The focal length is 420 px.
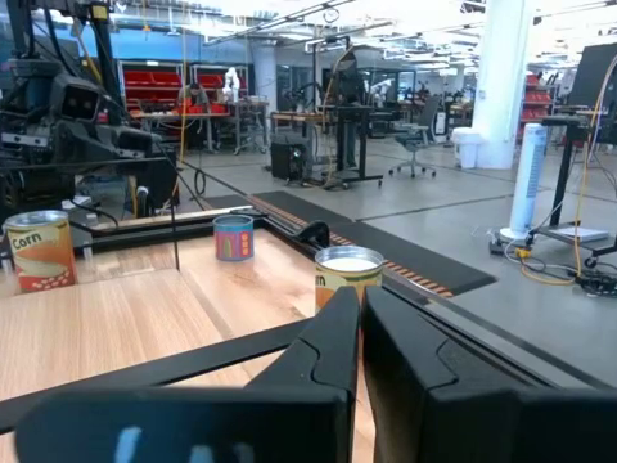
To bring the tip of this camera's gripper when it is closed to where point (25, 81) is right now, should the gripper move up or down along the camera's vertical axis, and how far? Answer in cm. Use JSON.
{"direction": "up", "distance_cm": 21.3}

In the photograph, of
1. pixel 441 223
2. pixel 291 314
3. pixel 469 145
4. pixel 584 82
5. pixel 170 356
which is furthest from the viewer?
pixel 469 145

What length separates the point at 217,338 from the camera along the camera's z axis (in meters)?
0.387

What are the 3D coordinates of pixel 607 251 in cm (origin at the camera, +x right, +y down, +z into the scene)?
(215.9, 14.5, 294.7)

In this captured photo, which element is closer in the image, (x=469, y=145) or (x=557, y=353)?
(x=557, y=353)

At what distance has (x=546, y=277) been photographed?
2794 mm

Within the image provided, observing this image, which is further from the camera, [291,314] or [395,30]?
[395,30]

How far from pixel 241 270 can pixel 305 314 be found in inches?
6.46

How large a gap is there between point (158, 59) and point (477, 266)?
4.350m

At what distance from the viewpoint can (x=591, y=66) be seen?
8.484 ft

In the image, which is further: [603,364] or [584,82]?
[584,82]

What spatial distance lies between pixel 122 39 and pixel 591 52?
15.416 feet

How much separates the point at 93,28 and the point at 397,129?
462.8 cm

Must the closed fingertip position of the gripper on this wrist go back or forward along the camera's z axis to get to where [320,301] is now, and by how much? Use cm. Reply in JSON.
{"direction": "forward", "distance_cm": 32.1}

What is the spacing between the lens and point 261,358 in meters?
0.403

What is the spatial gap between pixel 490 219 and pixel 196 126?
12.191ft

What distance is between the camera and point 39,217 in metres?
0.533

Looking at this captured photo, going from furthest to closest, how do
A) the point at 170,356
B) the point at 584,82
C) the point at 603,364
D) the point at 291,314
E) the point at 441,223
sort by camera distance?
the point at 441,223 → the point at 584,82 → the point at 603,364 → the point at 291,314 → the point at 170,356

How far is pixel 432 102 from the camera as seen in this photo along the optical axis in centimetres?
539.5

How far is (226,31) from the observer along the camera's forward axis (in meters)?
5.147

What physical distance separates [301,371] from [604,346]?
2525mm

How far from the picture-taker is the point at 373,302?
92mm

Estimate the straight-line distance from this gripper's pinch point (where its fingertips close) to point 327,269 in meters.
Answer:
0.298

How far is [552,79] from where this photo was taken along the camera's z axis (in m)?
4.842

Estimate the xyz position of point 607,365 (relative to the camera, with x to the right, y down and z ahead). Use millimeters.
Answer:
(1387, 624, 1887)

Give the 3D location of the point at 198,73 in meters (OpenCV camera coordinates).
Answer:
(-1.361, -1.950, 5.222)

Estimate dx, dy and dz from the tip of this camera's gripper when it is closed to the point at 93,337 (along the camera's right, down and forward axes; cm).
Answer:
(-20.7, 7.6, 26.9)
